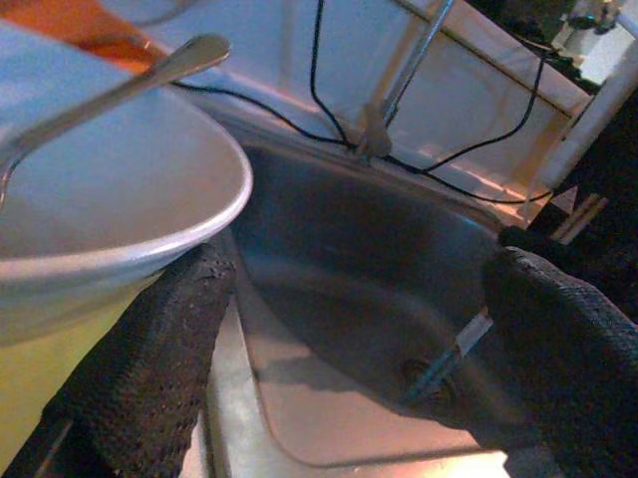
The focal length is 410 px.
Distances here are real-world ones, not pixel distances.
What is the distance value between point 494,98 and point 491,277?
589 mm

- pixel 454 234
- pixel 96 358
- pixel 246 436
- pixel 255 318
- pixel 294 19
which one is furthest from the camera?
pixel 454 234

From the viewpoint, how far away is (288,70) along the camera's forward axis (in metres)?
0.48

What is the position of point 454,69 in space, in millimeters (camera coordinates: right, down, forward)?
(178, -232, 543)

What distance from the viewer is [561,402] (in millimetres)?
71

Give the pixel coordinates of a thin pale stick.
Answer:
(451, 358)

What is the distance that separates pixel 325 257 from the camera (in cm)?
53.6

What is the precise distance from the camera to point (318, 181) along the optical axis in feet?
1.56

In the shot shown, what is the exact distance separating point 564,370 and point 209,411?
11.0 cm

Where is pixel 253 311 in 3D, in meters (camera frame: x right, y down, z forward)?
(-0.033, 0.034, 0.191)

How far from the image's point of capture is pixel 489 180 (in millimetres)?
694

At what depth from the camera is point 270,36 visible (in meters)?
0.45

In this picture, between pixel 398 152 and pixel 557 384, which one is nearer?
pixel 557 384

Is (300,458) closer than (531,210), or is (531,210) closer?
(300,458)

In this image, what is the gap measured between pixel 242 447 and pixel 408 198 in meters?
0.44

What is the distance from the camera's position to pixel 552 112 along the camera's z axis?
64.6 cm

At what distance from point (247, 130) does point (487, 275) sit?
361mm

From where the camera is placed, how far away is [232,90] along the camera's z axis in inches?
18.37
